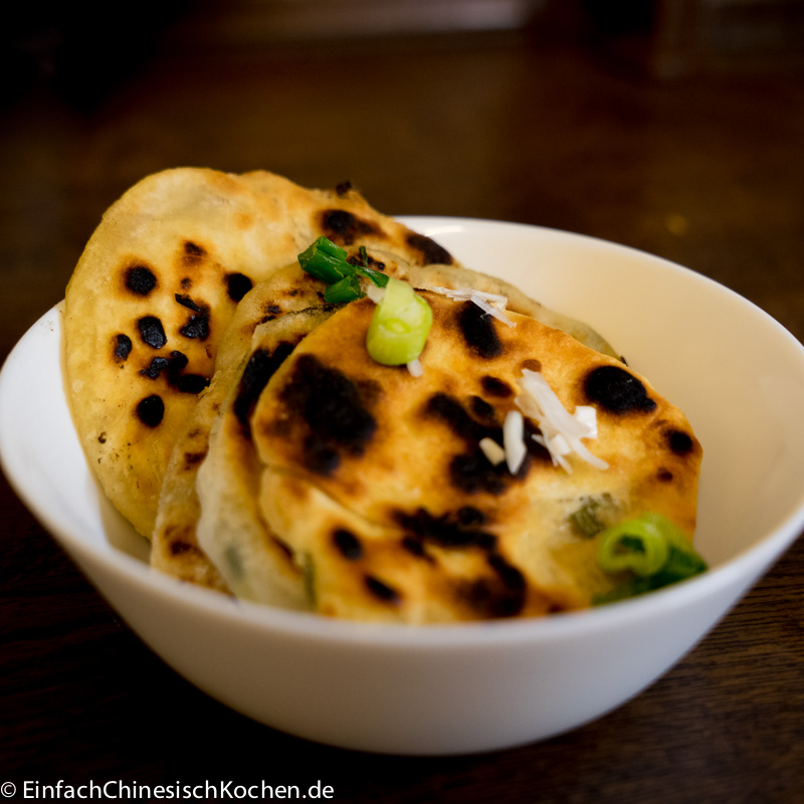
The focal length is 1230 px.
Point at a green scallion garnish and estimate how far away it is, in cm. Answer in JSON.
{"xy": [646, 556], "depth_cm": 22.2}
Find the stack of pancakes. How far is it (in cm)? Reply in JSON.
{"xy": [337, 424], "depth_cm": 23.2}
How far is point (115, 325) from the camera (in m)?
0.270
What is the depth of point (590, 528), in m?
0.238
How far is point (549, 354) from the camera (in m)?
0.265
